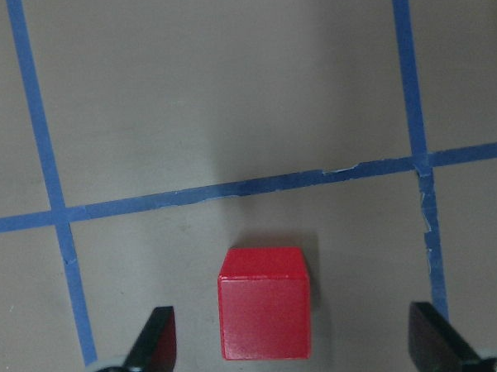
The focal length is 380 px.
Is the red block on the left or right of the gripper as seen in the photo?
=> My answer: left.
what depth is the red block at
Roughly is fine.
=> That's 203 mm.
